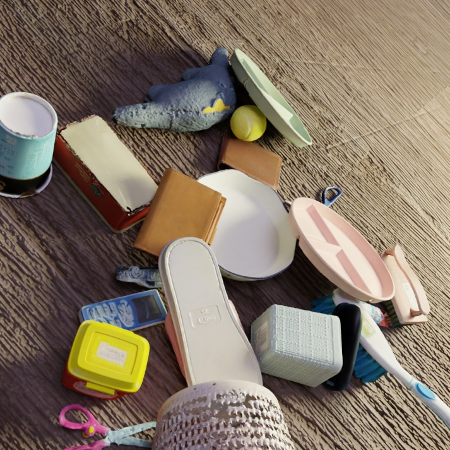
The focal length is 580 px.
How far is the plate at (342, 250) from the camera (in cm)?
97.7
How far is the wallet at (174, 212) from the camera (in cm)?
84.9
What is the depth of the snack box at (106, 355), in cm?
70.6
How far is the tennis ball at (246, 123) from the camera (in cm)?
104.4
